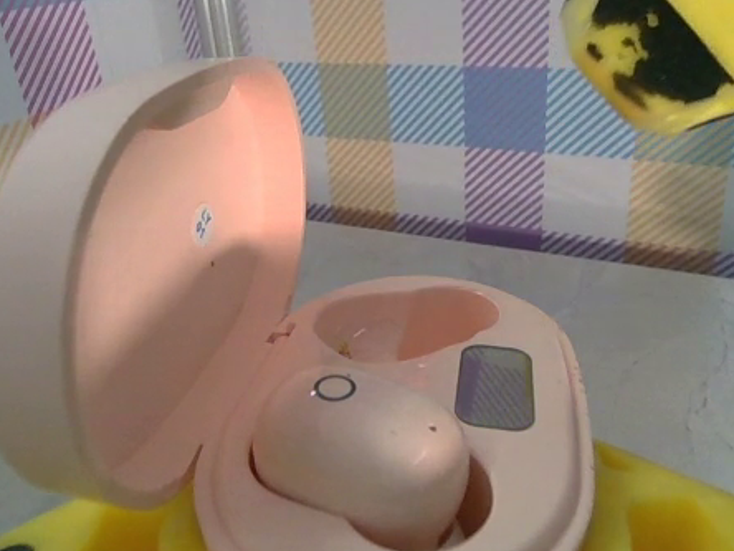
est. length of the seated pink earbud ... 2.1cm.
the seated pink earbud breadth ... 1.3cm.
est. distance the pink oval plastic charging case seen at x=136, y=331 to the seated pink earbud seen at x=349, y=444 ... 2.3cm.
